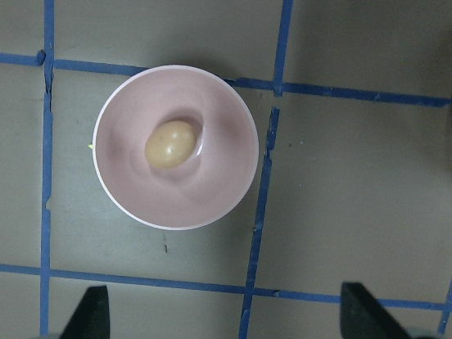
Is the pink bowl located at [183, 197] within 0.011 m of where the gripper's forward line would pass? True or false? False
gripper close to the egg located at [170, 144]: should it move right or left to line up? Left
Looking at the photo, should the gripper move up or down to increase its distance from the egg located at [170, 144]? Down
